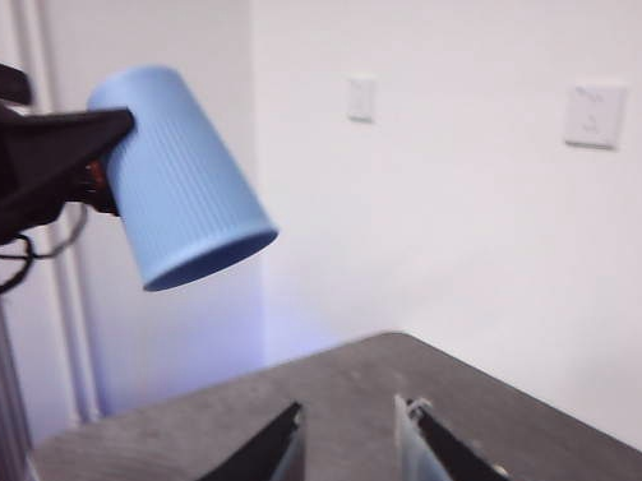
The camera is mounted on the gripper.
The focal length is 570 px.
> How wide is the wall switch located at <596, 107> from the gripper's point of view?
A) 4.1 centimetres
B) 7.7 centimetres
B) 7.7 centimetres
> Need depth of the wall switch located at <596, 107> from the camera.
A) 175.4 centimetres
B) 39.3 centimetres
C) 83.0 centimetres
C) 83.0 centimetres
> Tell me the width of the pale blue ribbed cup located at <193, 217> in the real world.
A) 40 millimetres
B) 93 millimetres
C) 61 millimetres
C) 61 millimetres
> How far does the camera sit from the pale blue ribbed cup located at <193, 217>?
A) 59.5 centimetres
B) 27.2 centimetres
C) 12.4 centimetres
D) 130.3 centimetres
B) 27.2 centimetres
